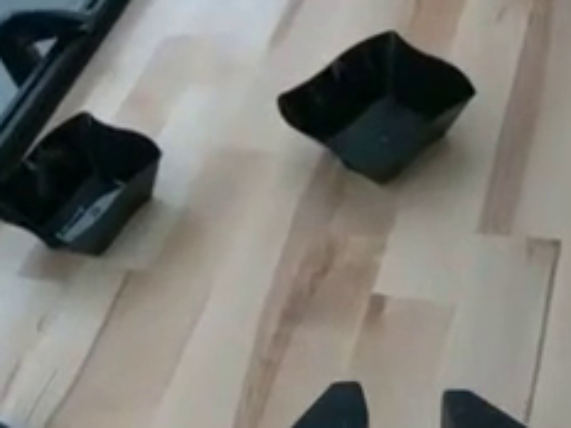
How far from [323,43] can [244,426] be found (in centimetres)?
28.4

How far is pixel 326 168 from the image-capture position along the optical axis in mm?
469

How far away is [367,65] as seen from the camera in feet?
1.57

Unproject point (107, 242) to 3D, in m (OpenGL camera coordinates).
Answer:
(-0.103, -0.017, -0.473)

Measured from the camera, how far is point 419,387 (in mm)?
357

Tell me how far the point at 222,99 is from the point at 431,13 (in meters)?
0.15

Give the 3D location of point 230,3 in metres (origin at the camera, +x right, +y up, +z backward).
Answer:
(-0.040, 0.156, -0.615)

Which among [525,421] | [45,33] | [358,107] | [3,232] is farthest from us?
[45,33]

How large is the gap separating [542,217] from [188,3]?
34.7 cm

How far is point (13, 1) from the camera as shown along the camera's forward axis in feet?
8.84

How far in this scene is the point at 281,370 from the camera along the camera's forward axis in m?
0.39

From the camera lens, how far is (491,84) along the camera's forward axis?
477mm

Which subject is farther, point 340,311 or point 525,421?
point 340,311

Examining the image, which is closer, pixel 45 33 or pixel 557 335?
pixel 557 335

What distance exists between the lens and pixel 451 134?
0.46 meters

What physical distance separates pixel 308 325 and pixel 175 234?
0.366ft

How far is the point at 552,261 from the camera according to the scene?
38.1 cm

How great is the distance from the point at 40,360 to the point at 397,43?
0.880 ft

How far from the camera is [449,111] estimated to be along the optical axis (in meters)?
0.43

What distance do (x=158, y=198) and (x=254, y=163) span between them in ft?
0.20

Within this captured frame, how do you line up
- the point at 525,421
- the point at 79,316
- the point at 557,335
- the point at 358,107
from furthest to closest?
the point at 358,107, the point at 79,316, the point at 557,335, the point at 525,421

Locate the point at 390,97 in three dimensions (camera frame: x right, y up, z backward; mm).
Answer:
(63, 69, -482)

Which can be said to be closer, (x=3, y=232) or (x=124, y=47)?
(x=3, y=232)
